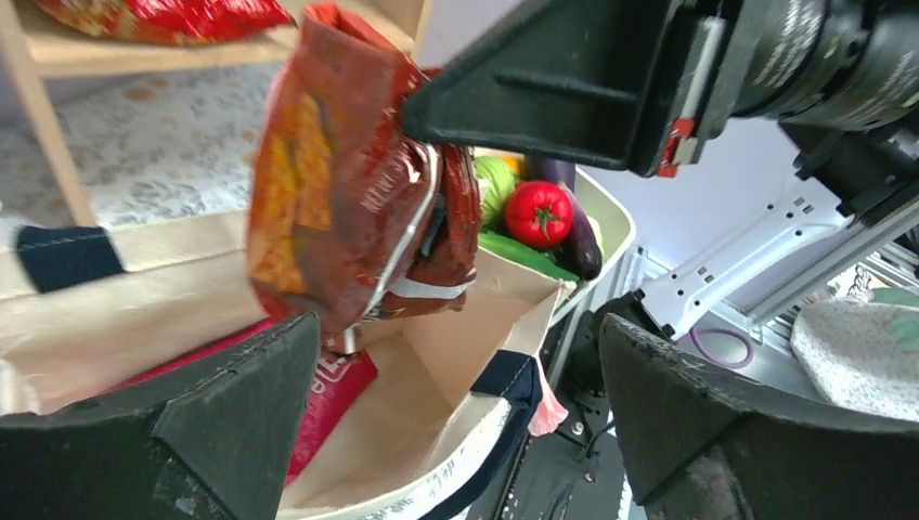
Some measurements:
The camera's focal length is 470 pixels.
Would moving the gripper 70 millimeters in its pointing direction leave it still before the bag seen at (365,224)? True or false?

false

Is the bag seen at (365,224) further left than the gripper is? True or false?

true

